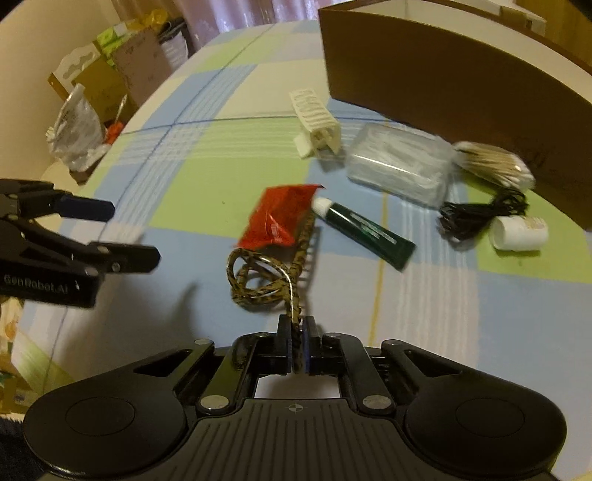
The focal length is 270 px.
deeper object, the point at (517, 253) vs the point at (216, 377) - The point at (517, 253)
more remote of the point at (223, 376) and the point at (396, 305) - The point at (396, 305)
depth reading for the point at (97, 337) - 7.8 inches
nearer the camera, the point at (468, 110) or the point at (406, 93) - The point at (468, 110)
